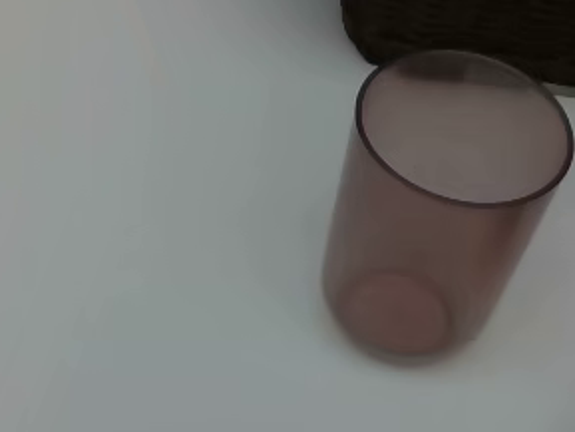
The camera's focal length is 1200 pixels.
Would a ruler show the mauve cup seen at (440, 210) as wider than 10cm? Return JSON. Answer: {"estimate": false}
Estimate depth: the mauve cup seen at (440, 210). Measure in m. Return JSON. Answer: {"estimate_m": 0.355}
